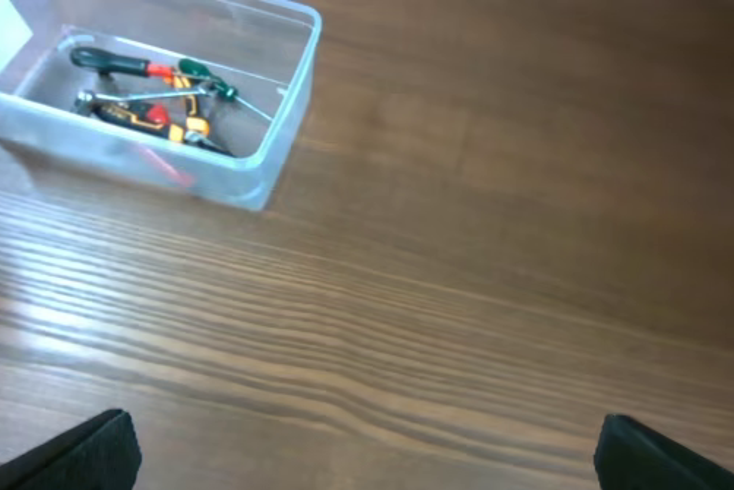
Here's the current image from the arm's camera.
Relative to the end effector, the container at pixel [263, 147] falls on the left.
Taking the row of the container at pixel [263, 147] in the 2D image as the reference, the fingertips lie below it.
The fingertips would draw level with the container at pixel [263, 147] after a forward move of 12.2 in.
